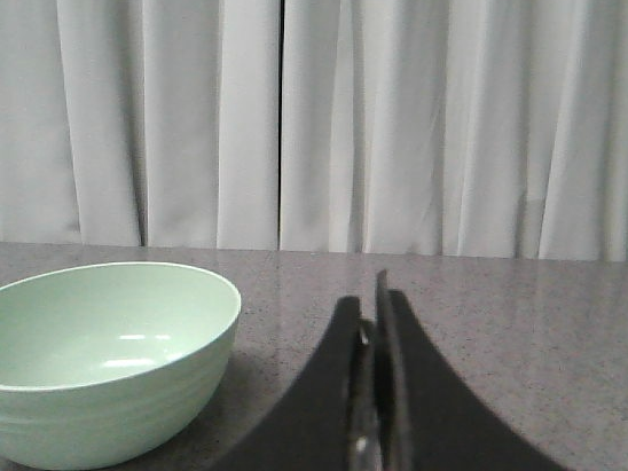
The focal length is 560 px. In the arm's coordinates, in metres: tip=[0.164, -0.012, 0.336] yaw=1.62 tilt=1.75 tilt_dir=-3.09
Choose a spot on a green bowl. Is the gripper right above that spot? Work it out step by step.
Green bowl: at (115, 350)
Going straight down, the gripper lands: below the picture
Error right in the picture ≈ -0.217 m
Error up in the picture ≈ 0.342 m
Picture right, in the arm's axes = (cos(yaw), sin(yaw)) = (cos(1.62), sin(1.62)) = (-0.049, 0.999)
Picture up, in the arm's axes = (-sin(yaw), cos(yaw)) = (-0.999, -0.049)
Move = error right × picture right + error up × picture up = -0.217 × (-0.049, 0.999) + 0.342 × (-0.999, -0.049) = (-0.331, -0.234) m
Target = tip + move = (0.164, -0.012) + (-0.331, -0.234) = (-0.167, -0.246) m
Length of the move = √((-0.331)² + (-0.234)²) = 0.405 m
Lined up (within 0.02 m)? 0.405 ≥ 0.02, so no
